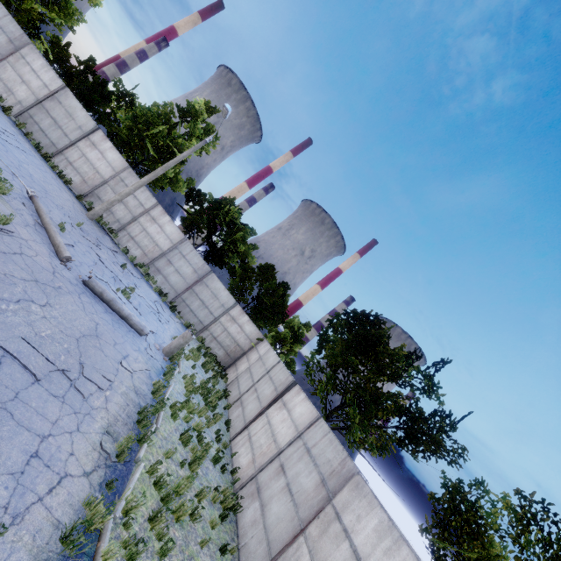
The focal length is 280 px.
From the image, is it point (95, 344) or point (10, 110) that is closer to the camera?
point (95, 344)

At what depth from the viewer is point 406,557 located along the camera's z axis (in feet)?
15.9

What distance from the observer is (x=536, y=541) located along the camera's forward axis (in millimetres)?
8961

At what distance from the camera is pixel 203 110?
21.3m

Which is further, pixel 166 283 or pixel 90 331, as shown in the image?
pixel 166 283

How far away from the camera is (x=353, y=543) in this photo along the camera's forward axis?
18.3 feet

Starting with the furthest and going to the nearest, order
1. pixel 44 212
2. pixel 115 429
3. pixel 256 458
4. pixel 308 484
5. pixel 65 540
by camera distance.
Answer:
pixel 44 212 > pixel 256 458 > pixel 308 484 > pixel 115 429 > pixel 65 540

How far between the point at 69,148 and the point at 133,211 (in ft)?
17.3

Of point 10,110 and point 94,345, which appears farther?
point 10,110

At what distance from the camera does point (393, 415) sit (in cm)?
1125

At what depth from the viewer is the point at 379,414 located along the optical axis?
1135cm

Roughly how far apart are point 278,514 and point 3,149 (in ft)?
58.0

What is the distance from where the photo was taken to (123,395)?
24.8ft

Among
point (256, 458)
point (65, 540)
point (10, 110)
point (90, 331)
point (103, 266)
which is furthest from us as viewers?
point (10, 110)

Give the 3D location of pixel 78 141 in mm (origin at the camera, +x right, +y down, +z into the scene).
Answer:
(-12864, -8846, 17859)

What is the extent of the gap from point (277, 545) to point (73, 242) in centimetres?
1277

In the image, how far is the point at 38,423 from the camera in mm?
4855

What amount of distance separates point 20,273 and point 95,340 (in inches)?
99.9

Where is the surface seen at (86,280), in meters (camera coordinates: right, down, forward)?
(-6.97, -0.02, 10.07)

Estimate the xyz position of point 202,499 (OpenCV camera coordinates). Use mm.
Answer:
(-1993, 5619, 7207)

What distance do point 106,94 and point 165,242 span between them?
47.1 ft

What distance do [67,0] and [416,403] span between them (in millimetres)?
34133

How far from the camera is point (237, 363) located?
20141 millimetres
